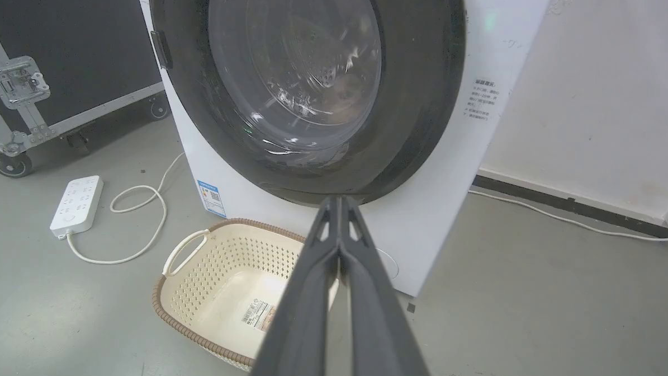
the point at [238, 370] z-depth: 20 inches.
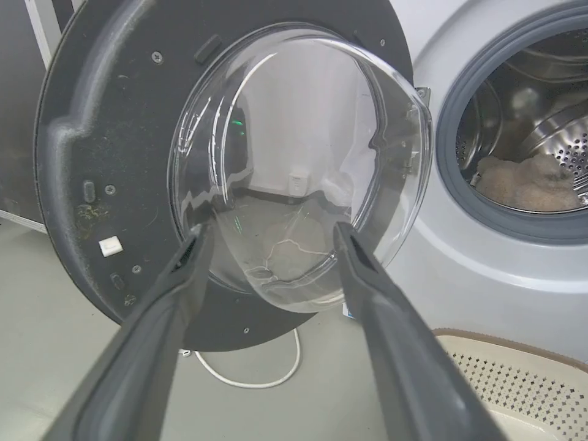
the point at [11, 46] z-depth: 25 inches.
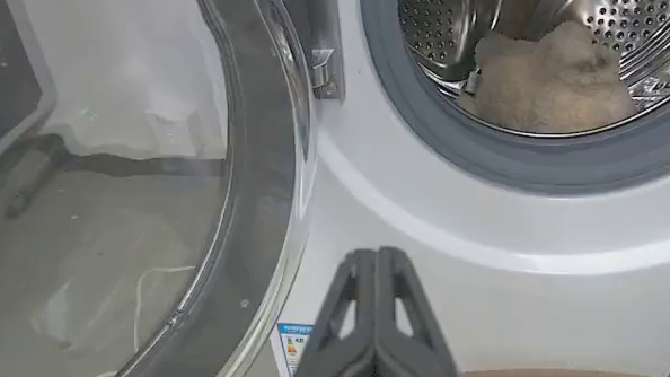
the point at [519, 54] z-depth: 27 inches.
